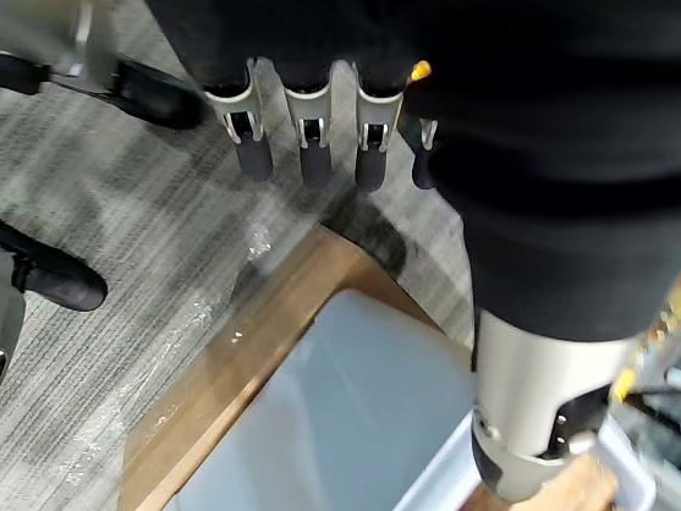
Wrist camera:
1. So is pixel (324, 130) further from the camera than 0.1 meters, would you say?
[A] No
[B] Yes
B
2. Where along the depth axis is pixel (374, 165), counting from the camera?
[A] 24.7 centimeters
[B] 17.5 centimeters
B
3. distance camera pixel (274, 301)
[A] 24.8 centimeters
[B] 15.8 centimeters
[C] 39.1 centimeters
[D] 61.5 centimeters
D
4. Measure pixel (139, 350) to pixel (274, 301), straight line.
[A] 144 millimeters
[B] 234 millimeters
B
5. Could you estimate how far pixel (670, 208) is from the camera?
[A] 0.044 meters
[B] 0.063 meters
B
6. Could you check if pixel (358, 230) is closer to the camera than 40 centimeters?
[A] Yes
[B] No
B
